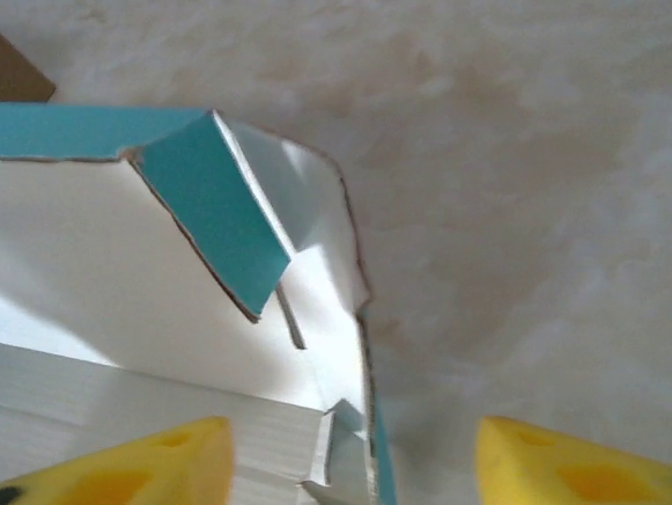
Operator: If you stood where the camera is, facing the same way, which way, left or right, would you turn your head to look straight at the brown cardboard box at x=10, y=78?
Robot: Left
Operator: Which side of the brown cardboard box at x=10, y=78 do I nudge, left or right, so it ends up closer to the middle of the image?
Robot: Left
